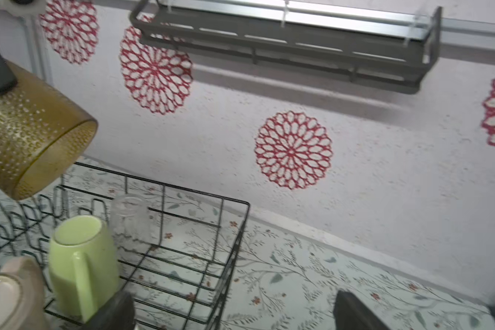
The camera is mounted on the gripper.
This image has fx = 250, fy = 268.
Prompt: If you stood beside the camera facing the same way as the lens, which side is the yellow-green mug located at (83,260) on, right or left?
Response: left

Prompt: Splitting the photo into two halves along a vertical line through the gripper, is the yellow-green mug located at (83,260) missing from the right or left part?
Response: right

